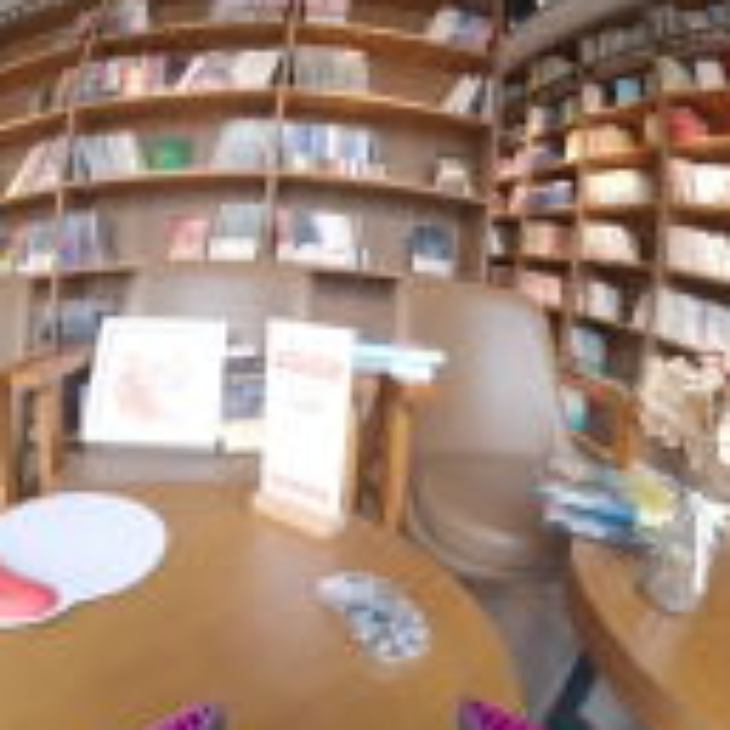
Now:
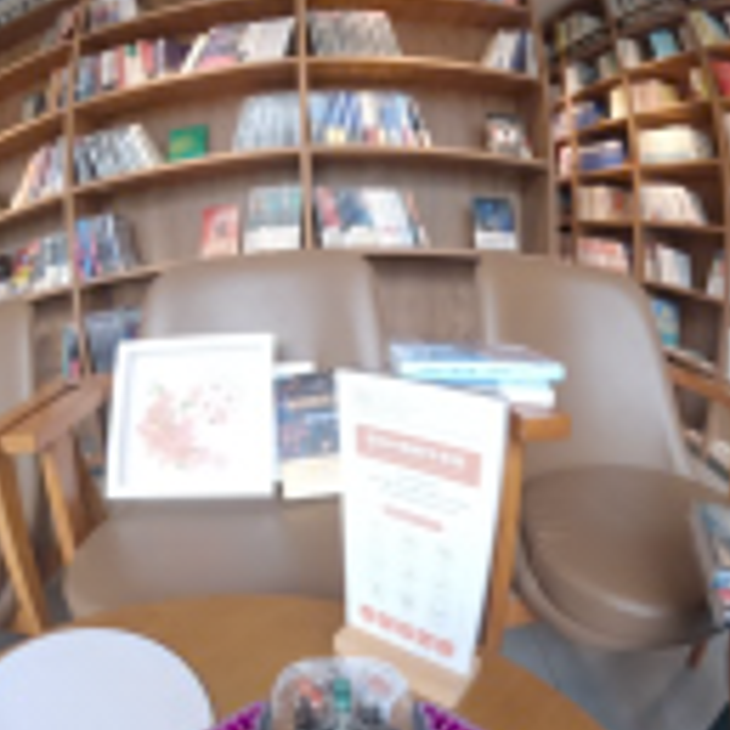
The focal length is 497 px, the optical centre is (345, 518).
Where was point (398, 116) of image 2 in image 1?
[358, 148]
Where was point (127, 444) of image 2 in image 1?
[102, 399]
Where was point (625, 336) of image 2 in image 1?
[520, 346]
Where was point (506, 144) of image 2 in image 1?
[451, 180]
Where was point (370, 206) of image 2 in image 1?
[322, 228]
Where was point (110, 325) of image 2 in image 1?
[81, 312]
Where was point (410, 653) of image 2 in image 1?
[298, 503]
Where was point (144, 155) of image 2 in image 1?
[131, 161]
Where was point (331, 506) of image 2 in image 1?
[256, 458]
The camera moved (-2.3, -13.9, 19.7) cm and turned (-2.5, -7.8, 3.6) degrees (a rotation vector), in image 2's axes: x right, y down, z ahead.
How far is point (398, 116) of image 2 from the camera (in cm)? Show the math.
In image 1: (358, 148)
Lens distortion: too large to triangulate
Estimated depth ≈ 127.2 cm
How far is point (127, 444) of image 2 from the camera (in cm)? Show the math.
In image 1: (102, 399)
Lens distortion: too large to triangulate
Estimated depth ≈ 82.1 cm
